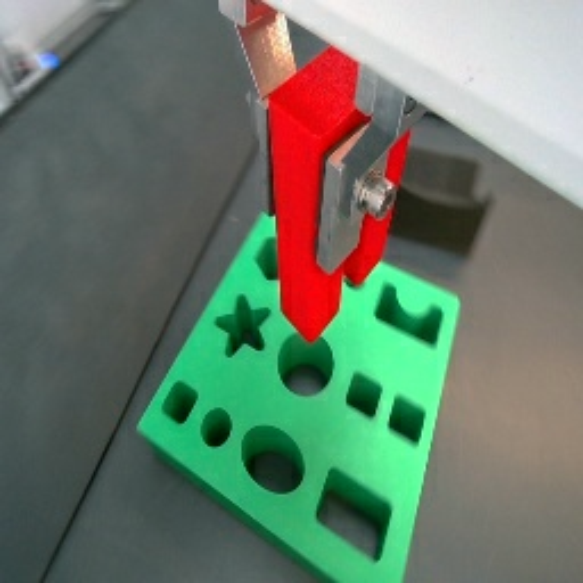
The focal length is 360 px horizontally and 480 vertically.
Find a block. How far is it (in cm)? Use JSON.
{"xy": [322, 447], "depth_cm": 29.6}
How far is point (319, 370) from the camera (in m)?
0.38
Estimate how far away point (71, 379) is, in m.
0.34
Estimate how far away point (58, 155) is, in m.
0.36
